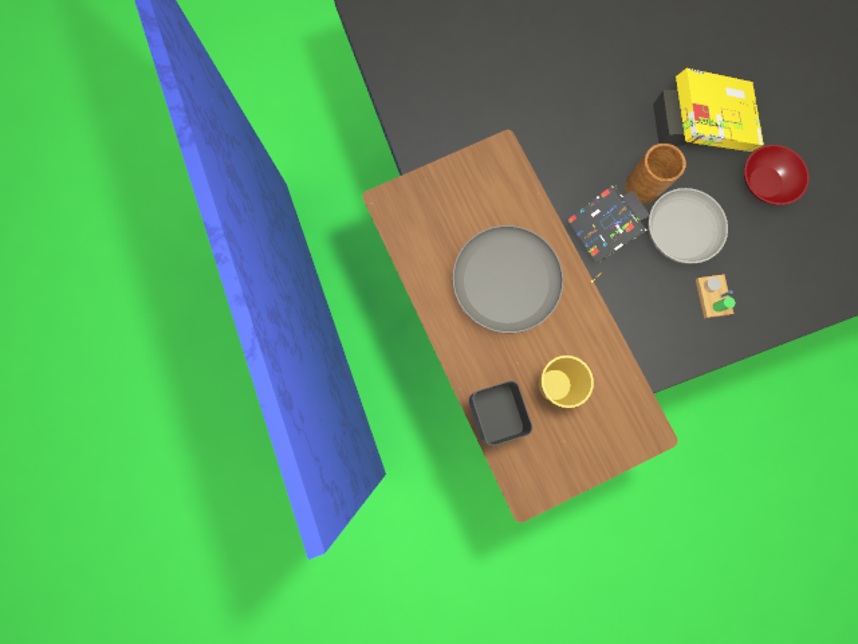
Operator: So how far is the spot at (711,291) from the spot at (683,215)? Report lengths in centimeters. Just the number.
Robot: 14
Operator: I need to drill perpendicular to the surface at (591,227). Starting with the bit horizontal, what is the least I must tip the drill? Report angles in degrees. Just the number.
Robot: 47
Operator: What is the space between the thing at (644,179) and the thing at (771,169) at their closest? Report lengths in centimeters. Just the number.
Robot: 13
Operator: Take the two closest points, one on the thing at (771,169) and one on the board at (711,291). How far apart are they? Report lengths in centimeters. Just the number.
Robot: 14
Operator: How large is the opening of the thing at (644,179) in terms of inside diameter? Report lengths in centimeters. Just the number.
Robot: 6
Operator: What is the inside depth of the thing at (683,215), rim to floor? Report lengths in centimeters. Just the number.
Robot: 2
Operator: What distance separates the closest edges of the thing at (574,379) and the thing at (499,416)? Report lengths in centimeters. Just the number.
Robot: 3
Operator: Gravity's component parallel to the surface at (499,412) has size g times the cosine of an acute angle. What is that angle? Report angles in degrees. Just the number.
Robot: 90
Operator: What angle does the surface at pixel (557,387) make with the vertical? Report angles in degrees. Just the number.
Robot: 90
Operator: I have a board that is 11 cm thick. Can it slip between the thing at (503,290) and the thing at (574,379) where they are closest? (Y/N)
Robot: N
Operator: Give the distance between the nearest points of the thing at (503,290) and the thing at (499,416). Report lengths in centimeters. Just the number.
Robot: 8
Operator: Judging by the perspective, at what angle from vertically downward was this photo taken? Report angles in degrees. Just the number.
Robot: 10
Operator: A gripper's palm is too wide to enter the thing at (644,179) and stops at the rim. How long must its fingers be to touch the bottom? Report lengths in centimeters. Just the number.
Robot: 9
